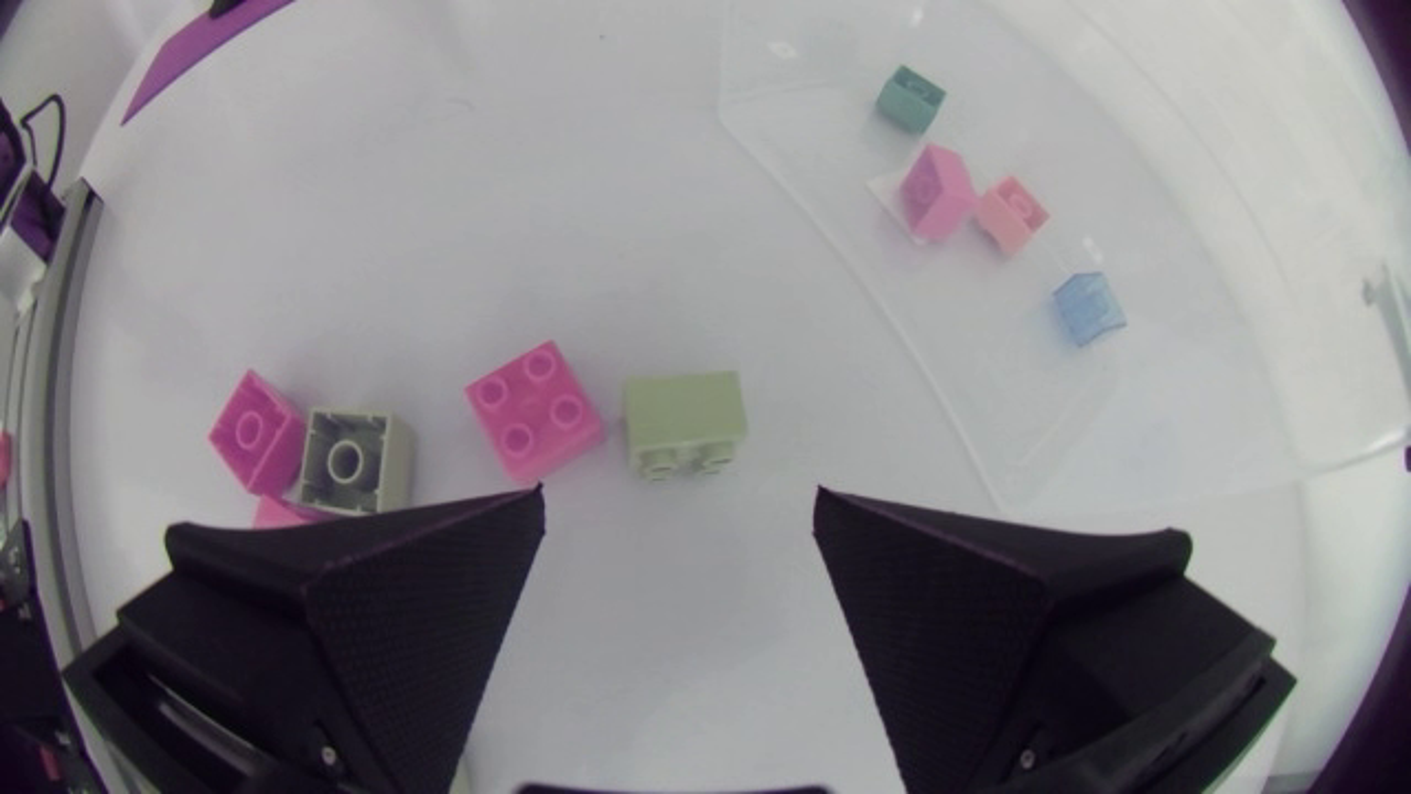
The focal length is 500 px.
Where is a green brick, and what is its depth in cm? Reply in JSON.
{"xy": [684, 409], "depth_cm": 13.1}
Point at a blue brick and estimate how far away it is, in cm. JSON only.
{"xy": [1090, 309], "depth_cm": 19.0}
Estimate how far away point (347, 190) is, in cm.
18.3
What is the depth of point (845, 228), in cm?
20.2
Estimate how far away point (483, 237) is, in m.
0.18
